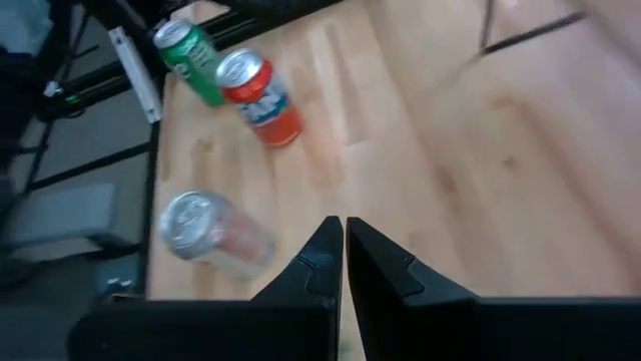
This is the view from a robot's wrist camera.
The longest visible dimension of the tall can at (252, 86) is 12.5 cm.
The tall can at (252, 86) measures 5.7 cm across.
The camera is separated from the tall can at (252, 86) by 34.0 cm.
